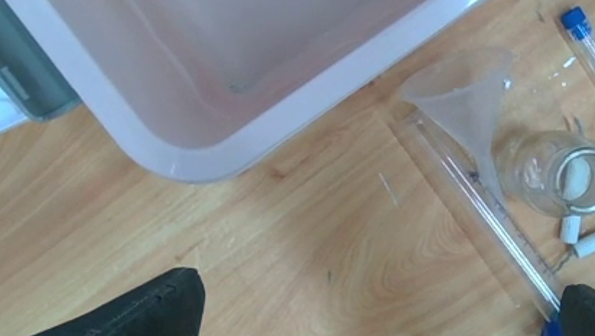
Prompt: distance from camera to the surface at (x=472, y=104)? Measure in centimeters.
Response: 33.1 centimeters

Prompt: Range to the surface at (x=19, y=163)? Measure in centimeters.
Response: 37.4 centimeters

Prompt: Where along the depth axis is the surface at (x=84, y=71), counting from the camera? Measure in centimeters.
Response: 22.2 centimeters

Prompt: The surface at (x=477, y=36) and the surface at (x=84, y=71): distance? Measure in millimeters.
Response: 228 millimeters

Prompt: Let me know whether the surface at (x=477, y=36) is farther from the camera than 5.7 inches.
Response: yes

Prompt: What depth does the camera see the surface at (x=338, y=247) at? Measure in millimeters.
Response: 374 millimeters

